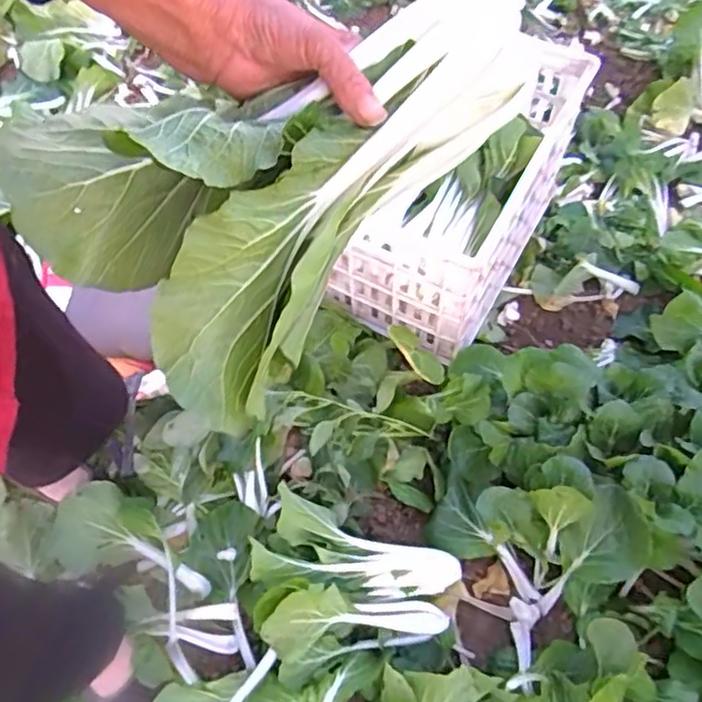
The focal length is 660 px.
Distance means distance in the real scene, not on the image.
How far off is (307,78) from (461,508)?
2.502 ft

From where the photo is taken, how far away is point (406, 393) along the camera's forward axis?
3.579 feet

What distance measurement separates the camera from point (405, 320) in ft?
3.67

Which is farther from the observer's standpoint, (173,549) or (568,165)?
(568,165)

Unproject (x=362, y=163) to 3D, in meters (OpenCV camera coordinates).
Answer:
(0.006, -0.108, 0.380)

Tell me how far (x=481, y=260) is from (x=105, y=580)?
0.72 meters

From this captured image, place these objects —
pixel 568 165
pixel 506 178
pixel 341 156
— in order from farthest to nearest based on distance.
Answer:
pixel 568 165 > pixel 506 178 > pixel 341 156

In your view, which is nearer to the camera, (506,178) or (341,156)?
(341,156)

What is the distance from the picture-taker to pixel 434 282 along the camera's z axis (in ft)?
3.30

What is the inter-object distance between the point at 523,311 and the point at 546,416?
339mm

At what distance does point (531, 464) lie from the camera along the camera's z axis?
37.42 inches

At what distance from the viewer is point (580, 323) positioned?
1.27 m

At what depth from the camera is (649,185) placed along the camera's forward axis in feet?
4.55

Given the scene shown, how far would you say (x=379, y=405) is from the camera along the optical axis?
3.653 feet

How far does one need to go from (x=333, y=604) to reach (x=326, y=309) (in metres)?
0.51

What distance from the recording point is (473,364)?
3.744 feet

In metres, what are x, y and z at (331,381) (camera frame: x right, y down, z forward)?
(-0.034, 0.053, 1.147)

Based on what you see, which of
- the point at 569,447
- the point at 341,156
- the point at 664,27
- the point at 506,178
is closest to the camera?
the point at 341,156

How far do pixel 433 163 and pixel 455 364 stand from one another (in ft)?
2.48

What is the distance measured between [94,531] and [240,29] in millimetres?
829

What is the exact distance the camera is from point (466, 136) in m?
0.42

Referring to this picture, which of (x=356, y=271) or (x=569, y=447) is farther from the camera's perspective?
(x=356, y=271)

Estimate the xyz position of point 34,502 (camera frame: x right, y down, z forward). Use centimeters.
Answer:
(-50.2, 24.1, 105.9)
